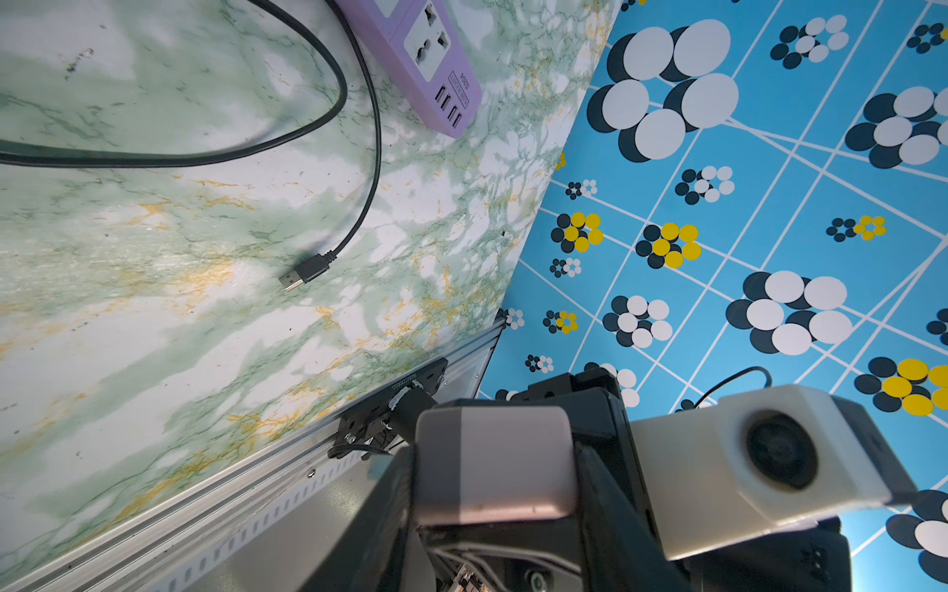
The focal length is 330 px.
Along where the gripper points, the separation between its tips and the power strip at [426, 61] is 20 centimetres.
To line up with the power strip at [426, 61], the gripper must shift left.
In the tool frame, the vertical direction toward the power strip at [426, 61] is up.
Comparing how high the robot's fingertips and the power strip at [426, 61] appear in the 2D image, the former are lower.
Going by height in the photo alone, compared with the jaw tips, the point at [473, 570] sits lower.
